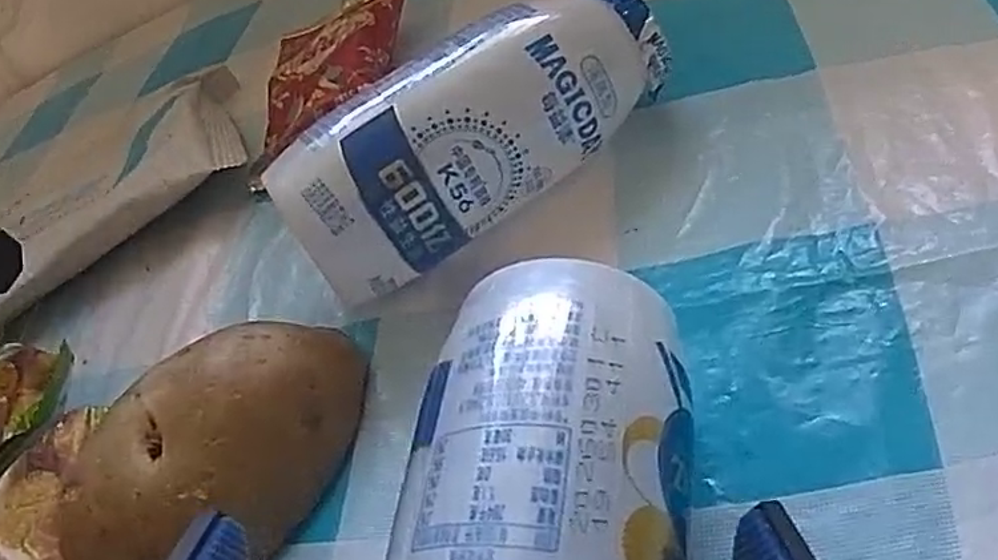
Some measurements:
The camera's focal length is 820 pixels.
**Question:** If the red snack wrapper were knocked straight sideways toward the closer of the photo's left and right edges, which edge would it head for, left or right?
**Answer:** left

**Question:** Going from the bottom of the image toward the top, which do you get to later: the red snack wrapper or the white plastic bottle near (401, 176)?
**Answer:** the red snack wrapper

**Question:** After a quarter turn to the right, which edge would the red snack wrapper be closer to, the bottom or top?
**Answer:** top

